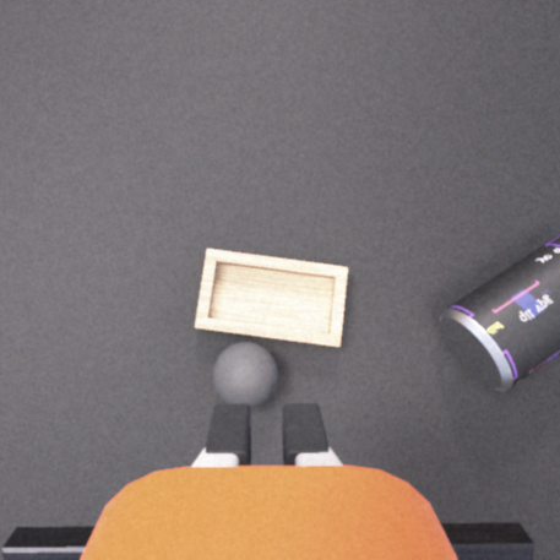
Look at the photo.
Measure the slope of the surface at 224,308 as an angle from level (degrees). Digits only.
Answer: 0
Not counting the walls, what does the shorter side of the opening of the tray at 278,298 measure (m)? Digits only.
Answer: 0.043
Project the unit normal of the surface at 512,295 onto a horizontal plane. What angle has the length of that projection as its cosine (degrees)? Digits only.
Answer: 51
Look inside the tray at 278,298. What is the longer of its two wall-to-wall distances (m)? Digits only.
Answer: 0.090
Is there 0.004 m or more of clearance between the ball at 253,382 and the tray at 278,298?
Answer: yes
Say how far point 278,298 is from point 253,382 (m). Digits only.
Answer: 0.073
